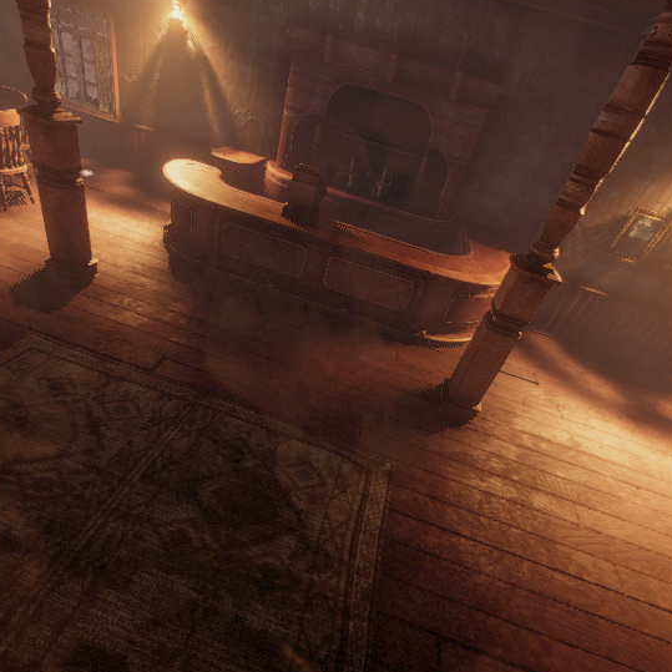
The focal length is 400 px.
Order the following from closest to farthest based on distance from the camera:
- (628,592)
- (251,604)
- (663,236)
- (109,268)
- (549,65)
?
(251,604), (628,592), (109,268), (663,236), (549,65)

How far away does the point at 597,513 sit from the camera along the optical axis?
11.5 ft

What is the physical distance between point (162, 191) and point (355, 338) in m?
5.08

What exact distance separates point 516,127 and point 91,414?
22.2ft

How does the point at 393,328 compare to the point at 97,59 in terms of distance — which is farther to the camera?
the point at 97,59

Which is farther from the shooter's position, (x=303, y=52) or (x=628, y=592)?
(x=303, y=52)

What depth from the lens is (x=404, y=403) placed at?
161 inches

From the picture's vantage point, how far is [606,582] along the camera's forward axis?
9.66ft

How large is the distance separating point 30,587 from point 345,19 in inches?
292

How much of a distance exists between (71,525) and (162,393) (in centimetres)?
123

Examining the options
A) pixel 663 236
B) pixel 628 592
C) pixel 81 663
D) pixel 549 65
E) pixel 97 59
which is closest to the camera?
pixel 81 663

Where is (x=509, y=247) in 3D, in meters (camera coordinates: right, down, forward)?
(2.64, -1.34, 6.21)

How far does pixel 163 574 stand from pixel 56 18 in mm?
8955

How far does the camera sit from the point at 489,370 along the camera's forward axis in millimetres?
3782

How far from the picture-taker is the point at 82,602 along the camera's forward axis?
2037mm

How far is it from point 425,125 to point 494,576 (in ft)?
20.3

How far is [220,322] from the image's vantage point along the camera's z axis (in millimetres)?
4487

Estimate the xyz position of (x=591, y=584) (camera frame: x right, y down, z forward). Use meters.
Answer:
(1.88, 1.83, 2.91)

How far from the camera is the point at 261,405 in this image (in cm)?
358

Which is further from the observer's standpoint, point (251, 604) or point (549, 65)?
point (549, 65)

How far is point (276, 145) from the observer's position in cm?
713

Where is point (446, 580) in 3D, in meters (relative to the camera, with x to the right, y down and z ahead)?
(0.75, 1.67, 2.66)

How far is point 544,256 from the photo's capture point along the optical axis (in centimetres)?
322
